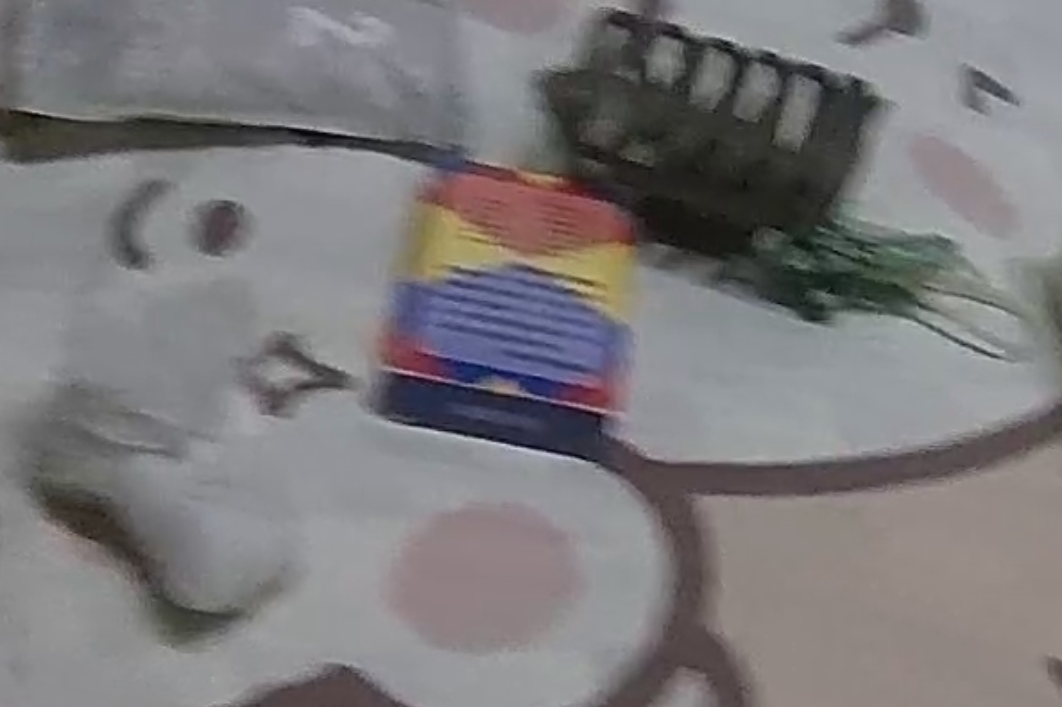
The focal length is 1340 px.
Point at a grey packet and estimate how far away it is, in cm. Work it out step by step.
Pixel: (108, 43)
Opposite edges: (13, 34), (461, 72)
Apparent size = sqrt((461 - 13)**2 + (72 - 34)**2) = 450 px
Actual size ~ 14.1 cm
Depth = focal length * actual size / apparent size = 1340 * 14.1 / 450 = 42.0 cm
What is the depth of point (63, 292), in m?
0.359
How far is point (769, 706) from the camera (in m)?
0.306
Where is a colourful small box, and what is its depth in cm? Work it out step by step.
Pixel: (505, 342)
Opposite edges: (398, 282), (629, 330)
Apparent size = sqrt((629 - 398)**2 + (330 - 282)**2) = 236 px
Actual size ~ 6.3 cm
Depth = focal length * actual size / apparent size = 1340 * 6.3 / 236 = 35.8 cm
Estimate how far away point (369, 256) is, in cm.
37.7
